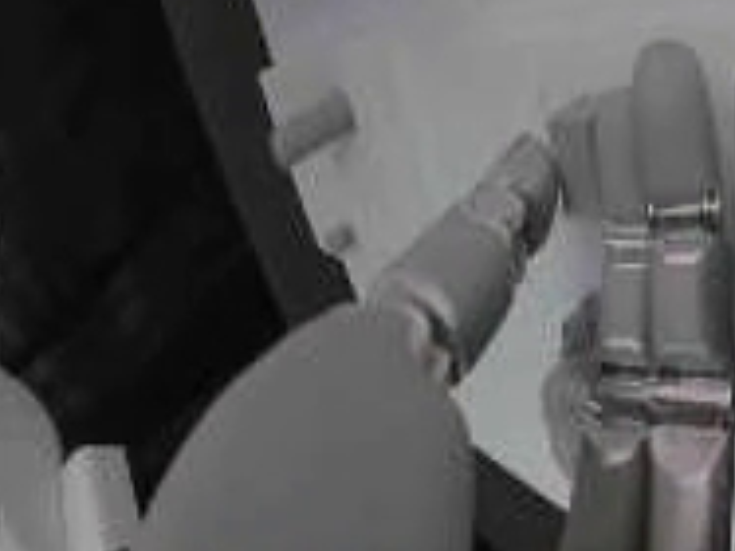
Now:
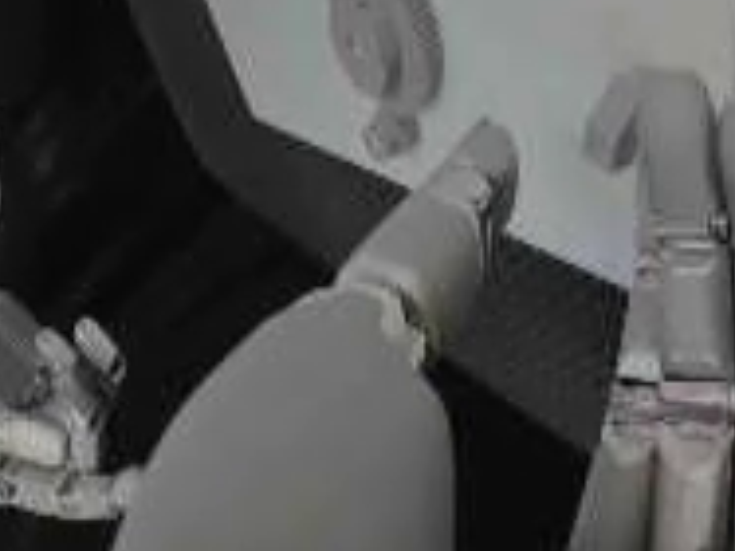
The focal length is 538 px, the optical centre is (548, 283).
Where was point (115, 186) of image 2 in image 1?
[203, 352]
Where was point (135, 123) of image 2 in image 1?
[225, 293]
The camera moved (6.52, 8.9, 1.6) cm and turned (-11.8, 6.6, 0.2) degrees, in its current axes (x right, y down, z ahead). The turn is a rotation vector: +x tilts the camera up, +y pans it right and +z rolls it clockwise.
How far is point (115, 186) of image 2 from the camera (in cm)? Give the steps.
Match in image 1: (203, 352)
Lens distortion: too large to triangulate
Estimated depth: about 97.9 cm
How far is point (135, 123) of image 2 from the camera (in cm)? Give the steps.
Match in image 1: (225, 293)
Lens distortion: too large to triangulate
Estimated depth: about 96.3 cm
